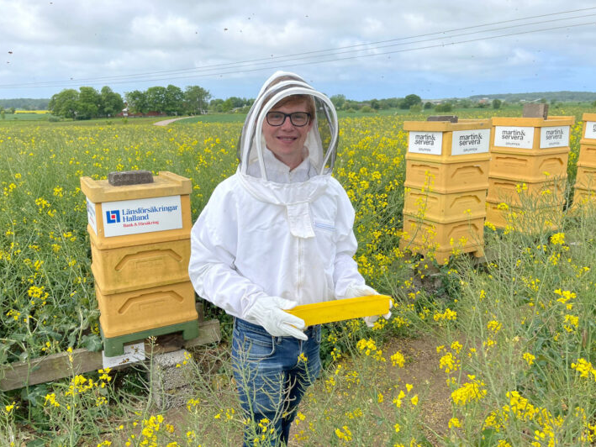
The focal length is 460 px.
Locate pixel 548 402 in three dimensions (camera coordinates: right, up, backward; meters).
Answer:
(0.90, -0.64, -1.67)

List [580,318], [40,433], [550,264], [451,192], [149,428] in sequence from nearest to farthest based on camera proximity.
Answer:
1. [149,428]
2. [580,318]
3. [550,264]
4. [40,433]
5. [451,192]

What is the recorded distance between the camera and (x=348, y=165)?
587cm

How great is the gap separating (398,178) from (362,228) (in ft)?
7.35

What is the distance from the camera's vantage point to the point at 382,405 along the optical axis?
3.07 metres

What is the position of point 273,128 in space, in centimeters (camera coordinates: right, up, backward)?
(-11, 42, -207)

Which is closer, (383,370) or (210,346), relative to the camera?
(383,370)

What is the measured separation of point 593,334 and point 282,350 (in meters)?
1.42

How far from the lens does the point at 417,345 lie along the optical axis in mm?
4241

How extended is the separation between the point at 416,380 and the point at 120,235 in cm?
251

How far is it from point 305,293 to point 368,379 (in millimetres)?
777

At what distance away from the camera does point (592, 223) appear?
2993 mm

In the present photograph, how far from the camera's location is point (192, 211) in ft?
14.6

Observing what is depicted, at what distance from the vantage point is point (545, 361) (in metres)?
2.39

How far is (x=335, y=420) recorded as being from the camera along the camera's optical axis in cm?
210

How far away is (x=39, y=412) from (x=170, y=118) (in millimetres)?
35092

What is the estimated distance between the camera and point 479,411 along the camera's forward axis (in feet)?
5.58

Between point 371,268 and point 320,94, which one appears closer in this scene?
point 320,94

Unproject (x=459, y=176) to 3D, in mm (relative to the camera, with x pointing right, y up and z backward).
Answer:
(1680, 486, -4840)

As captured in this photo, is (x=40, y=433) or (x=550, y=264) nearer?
(x=550, y=264)

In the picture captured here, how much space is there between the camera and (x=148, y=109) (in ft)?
138

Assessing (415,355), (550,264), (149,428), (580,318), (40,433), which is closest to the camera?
(149,428)

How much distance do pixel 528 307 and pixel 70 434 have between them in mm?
2502
